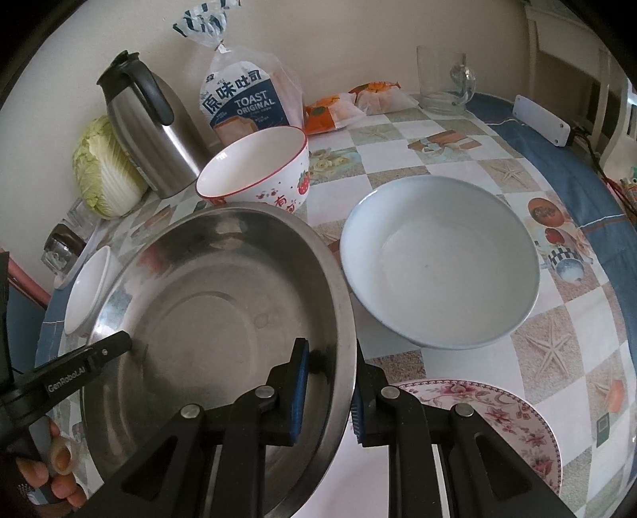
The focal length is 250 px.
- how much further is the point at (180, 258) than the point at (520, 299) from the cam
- Relative to the camera, the point at (180, 258) is deeper than the point at (520, 299) by 93 millimeters.
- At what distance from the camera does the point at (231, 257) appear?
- From the lens, the point at (231, 257) is about 177 millimeters away.
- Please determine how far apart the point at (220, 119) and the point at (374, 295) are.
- The segment joining the point at (220, 119) and the point at (374, 295) has a length of 319 millimeters.
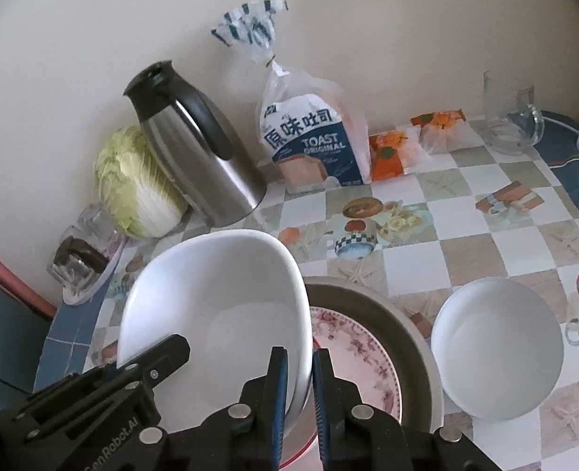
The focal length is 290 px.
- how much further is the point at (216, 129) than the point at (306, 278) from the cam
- Relative to the camera, the point at (216, 129) is deeper than the point at (306, 278) by 65 millimeters.
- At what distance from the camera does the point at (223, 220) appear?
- From the lens, the point at (223, 220) is about 454 millimeters away.
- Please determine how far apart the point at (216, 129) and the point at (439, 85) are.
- The segment joining the point at (216, 129) and the point at (439, 85) has a length of 367 millimeters.
